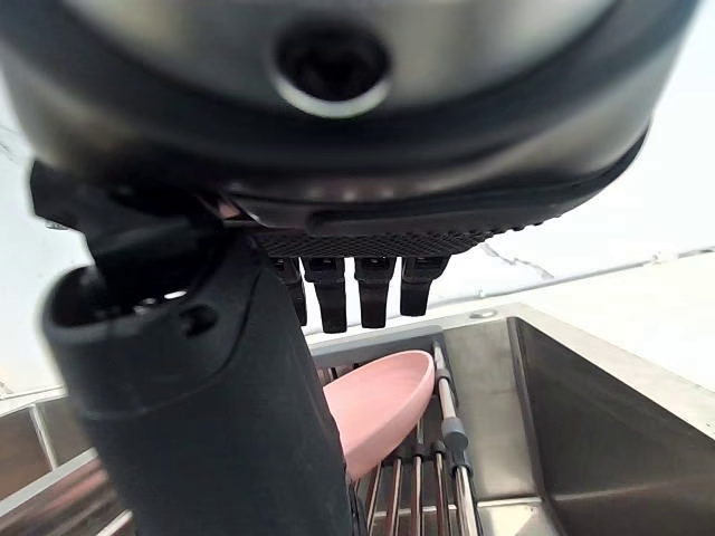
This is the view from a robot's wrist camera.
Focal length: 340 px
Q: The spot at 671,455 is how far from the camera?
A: Maybe 11.9 centimetres.
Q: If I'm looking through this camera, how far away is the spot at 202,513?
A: Its depth is about 5.9 centimetres.
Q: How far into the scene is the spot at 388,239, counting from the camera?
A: Around 7.7 centimetres.
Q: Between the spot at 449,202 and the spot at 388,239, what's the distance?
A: That's roughly 2.0 centimetres.
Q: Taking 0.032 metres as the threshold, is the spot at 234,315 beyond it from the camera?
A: yes
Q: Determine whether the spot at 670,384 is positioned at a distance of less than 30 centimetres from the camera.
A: yes
